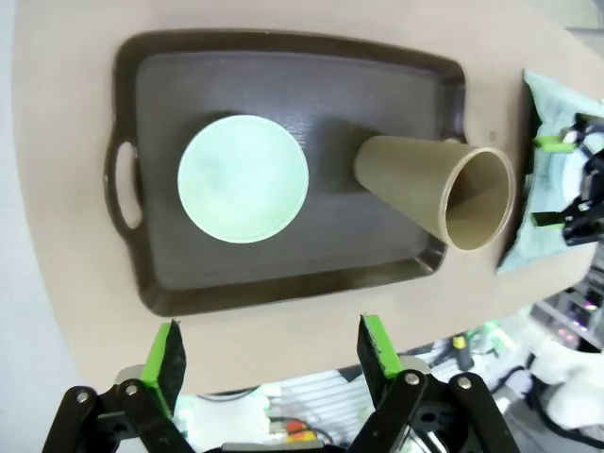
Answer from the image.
**I'd like to know the width of the mint green bowl at (243, 169).**
5 inches

**In terms of distance to the camera, which is greater: the tan tumbler at (420, 175) or the dark tray at (338, 92)?**
the dark tray

**Range to the mint green bowl at (243, 169)?**
13 inches

